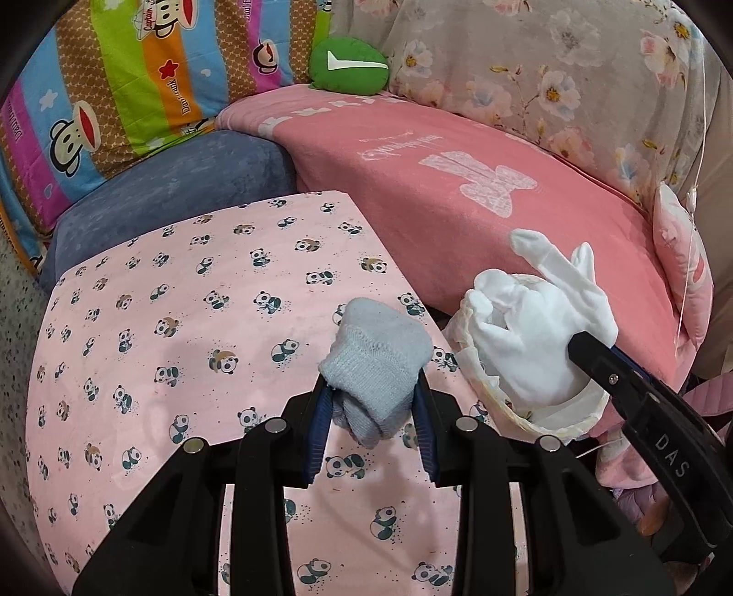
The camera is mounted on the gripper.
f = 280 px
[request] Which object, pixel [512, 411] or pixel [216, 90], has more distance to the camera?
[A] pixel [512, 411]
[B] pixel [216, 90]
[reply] [B]
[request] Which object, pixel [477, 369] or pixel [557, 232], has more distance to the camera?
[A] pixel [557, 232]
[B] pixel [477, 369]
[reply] [A]
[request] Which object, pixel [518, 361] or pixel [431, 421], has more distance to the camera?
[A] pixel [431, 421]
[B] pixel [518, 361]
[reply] [B]
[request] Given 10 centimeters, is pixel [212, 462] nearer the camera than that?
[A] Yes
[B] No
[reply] [A]
